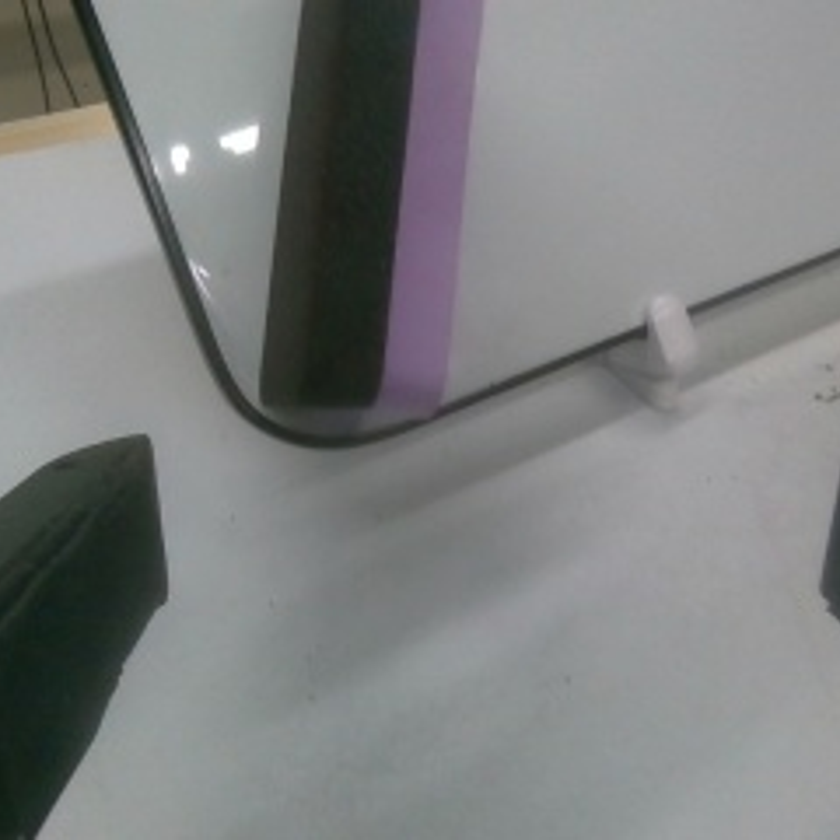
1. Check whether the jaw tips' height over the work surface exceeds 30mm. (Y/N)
Y
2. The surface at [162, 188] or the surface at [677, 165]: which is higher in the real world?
The surface at [162, 188]
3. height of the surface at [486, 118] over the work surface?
Approximately 78mm
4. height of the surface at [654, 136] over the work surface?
Approximately 65mm
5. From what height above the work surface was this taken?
Approximately 166mm
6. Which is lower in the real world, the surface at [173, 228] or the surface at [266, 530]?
The surface at [266, 530]
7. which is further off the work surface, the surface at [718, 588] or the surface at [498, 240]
The surface at [498, 240]
